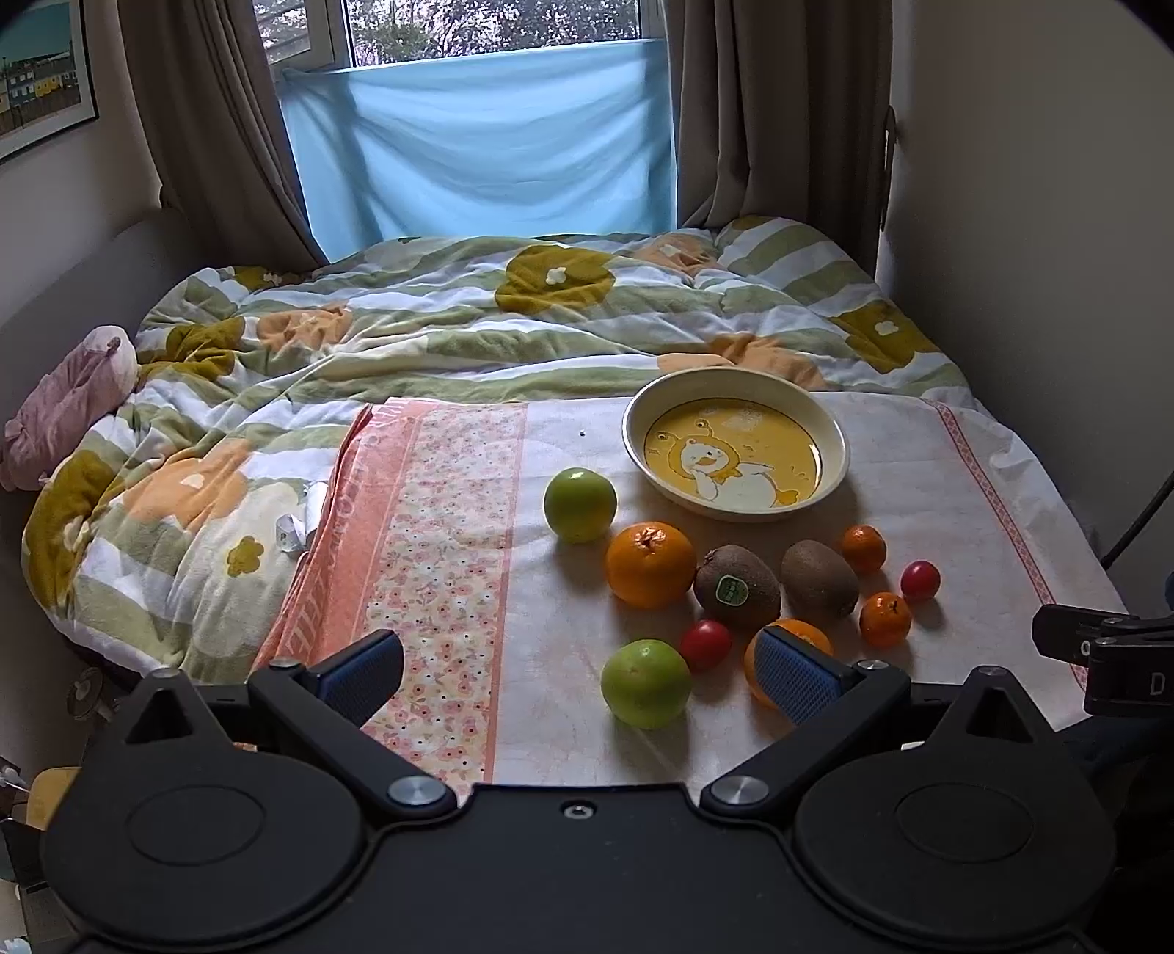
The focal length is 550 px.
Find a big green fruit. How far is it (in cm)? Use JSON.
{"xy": [646, 684], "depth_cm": 29.5}
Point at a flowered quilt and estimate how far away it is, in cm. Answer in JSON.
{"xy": [156, 555], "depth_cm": 65.8}
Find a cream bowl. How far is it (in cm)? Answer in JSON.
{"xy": [679, 389], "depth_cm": 52.0}
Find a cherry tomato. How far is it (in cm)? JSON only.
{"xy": [886, 617], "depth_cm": 32.4}
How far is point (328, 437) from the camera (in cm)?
86.9
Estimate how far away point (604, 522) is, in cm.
40.7
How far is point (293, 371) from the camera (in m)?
1.008
